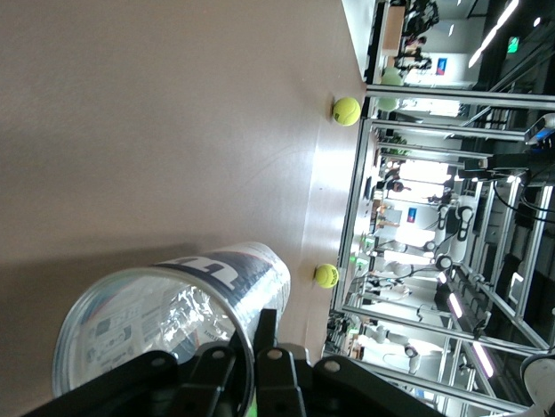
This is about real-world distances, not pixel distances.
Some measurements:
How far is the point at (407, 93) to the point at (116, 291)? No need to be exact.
About 138 centimeters.

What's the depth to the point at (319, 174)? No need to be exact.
About 83 centimeters.

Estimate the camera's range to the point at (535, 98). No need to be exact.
About 115 centimeters.

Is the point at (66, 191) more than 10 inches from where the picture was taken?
No.

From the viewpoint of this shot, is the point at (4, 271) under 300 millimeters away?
Yes.

